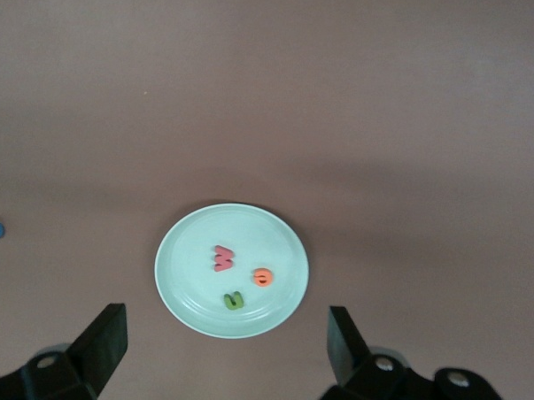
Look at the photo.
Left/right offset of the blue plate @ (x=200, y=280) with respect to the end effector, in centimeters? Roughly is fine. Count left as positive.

6

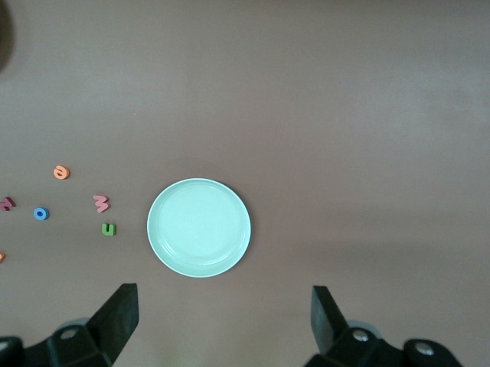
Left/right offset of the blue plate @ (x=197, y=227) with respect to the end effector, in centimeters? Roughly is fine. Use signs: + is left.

8

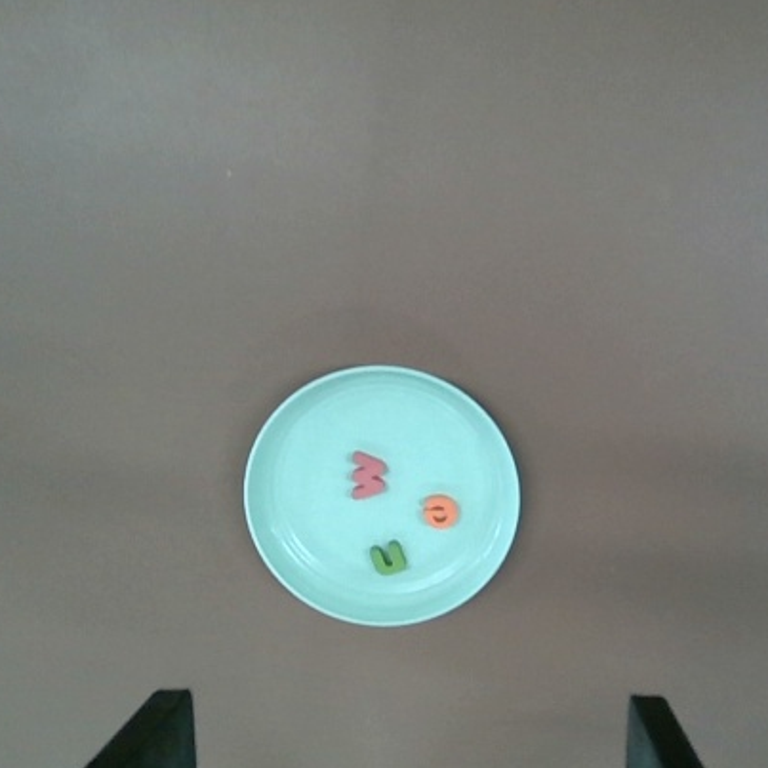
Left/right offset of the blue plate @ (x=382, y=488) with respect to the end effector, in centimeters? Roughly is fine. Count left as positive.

5

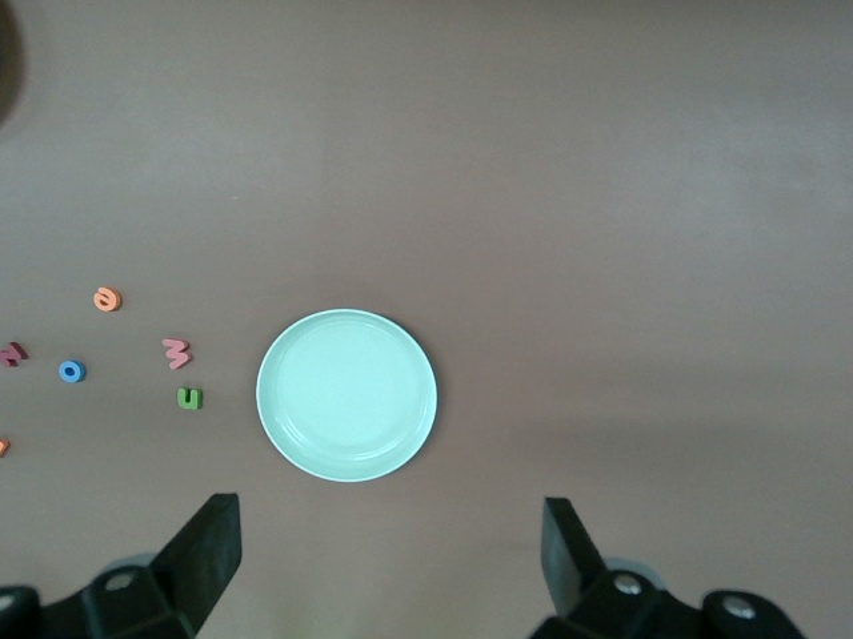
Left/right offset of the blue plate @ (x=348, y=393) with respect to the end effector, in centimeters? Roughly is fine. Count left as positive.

8

